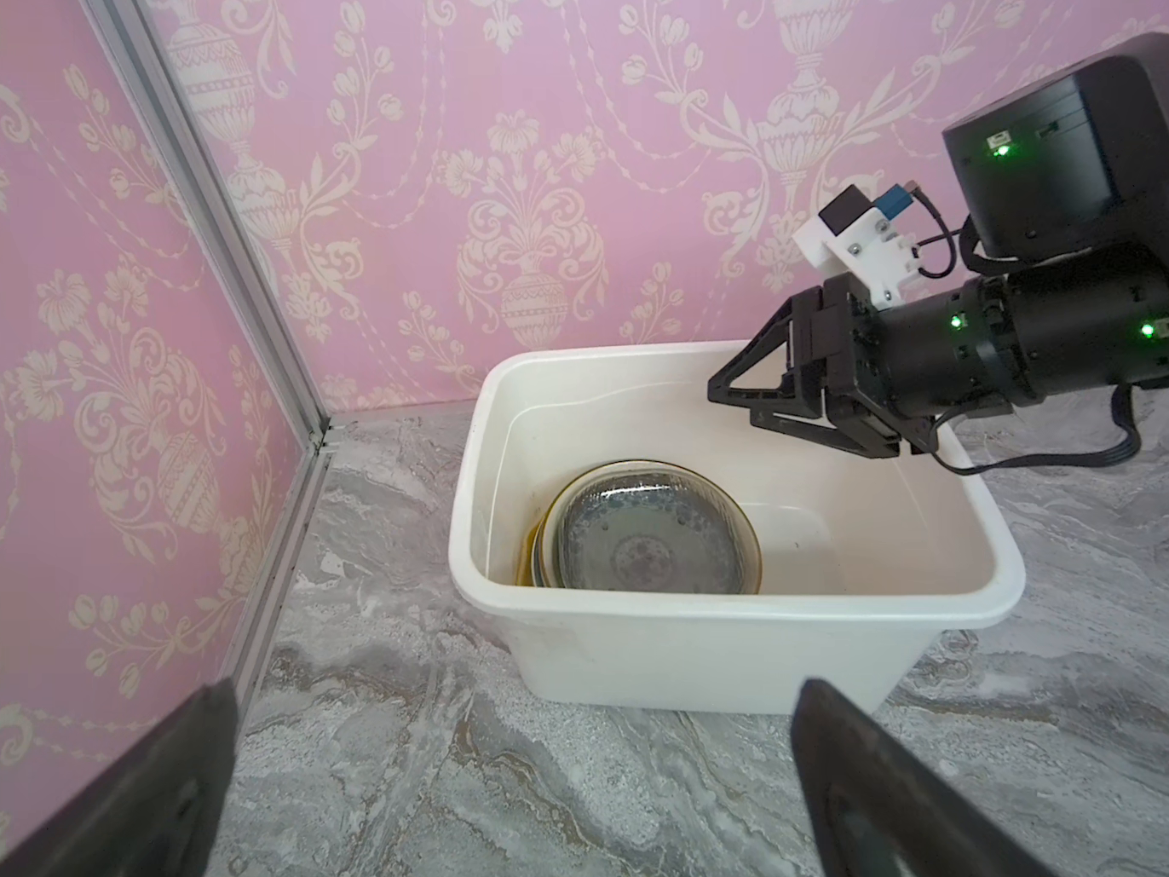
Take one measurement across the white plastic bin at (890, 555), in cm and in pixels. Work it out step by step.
Real size ≈ 32.8 cm
Edge pixels: (453, 516), (1011, 537)
Size in pixels = √((1011 − 453)² + (537 − 516)²) = 558 px
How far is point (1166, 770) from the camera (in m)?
0.382
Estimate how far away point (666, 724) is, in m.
0.444
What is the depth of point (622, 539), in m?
0.503
